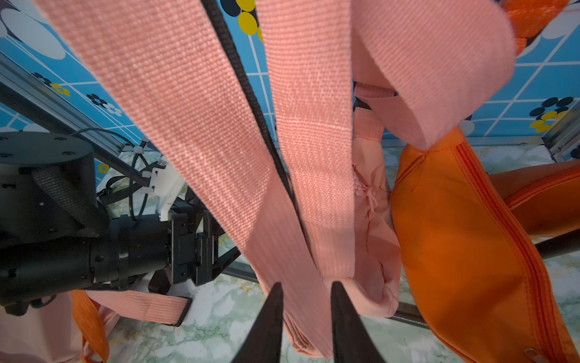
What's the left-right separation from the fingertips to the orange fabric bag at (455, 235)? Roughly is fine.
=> 7 inches right
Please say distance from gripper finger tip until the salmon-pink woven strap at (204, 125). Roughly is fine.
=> 3 inches
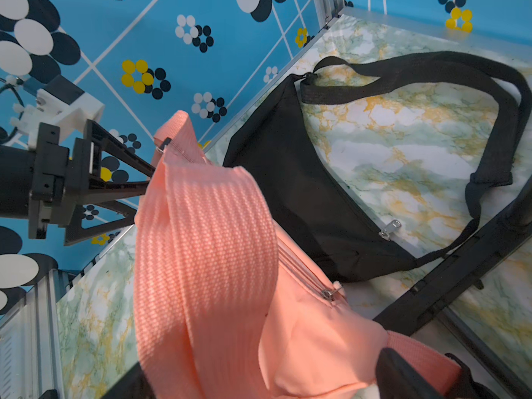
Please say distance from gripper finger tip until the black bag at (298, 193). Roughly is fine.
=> 10 inches
